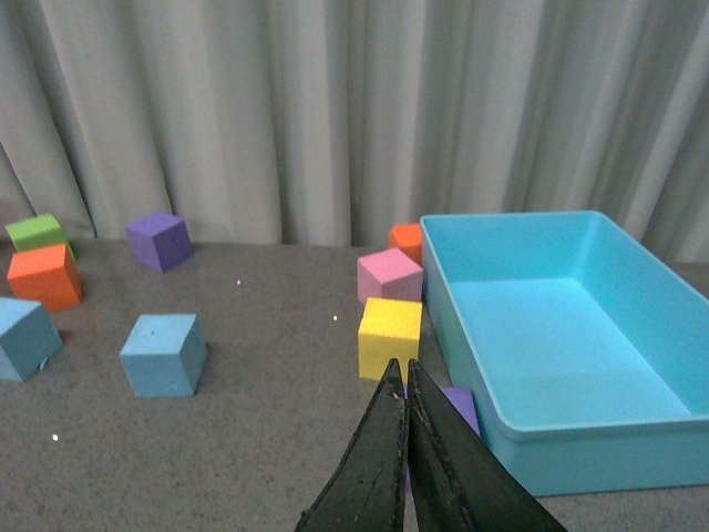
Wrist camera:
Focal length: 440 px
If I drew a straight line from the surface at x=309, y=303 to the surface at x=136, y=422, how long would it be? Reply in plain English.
The distance separating the surface at x=309, y=303 and the surface at x=136, y=422 is roughly 9.5 inches.
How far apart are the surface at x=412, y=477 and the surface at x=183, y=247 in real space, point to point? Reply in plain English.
The surface at x=412, y=477 and the surface at x=183, y=247 are 25.9 inches apart.
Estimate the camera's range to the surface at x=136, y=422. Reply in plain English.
The camera is separated from the surface at x=136, y=422 by 16.5 inches.
